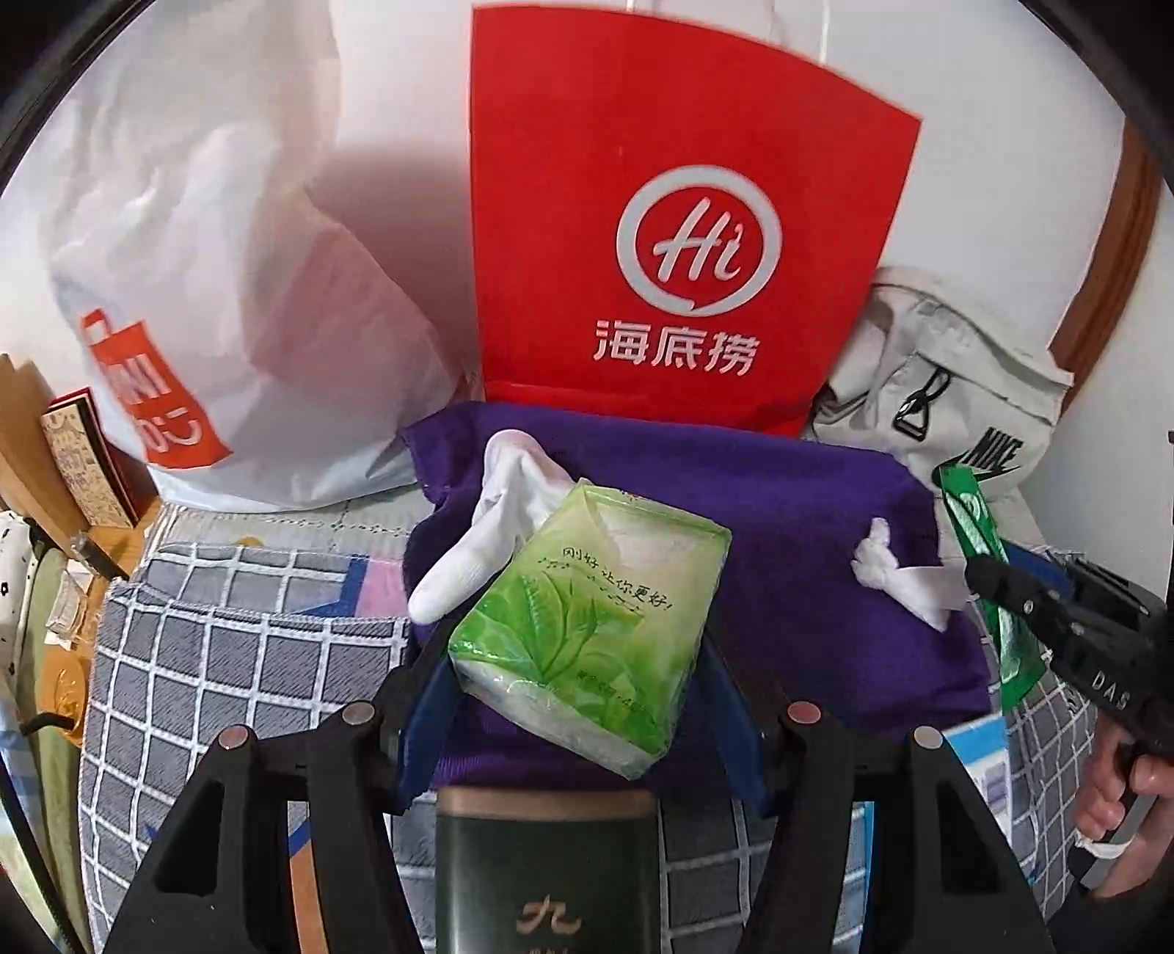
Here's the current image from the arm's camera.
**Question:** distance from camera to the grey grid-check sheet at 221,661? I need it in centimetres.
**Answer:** 18.9cm.

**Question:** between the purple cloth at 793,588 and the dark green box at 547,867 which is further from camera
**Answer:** The purple cloth.

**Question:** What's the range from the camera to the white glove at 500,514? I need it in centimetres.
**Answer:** 20.7cm.

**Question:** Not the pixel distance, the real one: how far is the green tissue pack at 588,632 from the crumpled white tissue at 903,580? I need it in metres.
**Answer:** 0.258m.

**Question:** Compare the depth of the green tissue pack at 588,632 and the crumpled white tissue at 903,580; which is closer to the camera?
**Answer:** The green tissue pack.

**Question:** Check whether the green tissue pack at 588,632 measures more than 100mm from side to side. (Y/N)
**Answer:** N.

